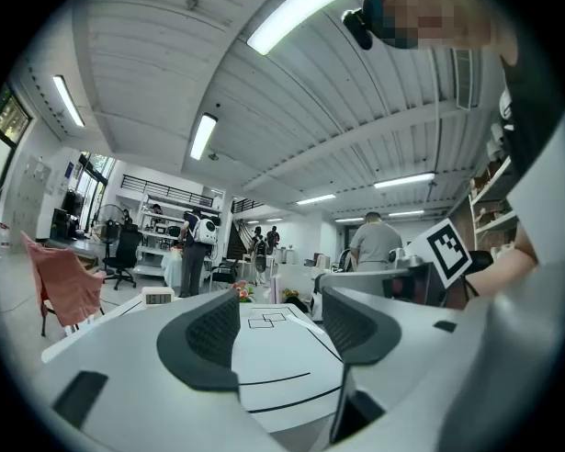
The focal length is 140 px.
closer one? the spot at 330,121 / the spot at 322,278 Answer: the spot at 322,278
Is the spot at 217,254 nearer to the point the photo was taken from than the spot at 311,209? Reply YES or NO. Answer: YES
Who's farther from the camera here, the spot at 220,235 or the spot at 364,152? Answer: the spot at 220,235
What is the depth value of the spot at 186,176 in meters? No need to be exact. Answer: 3.2 m
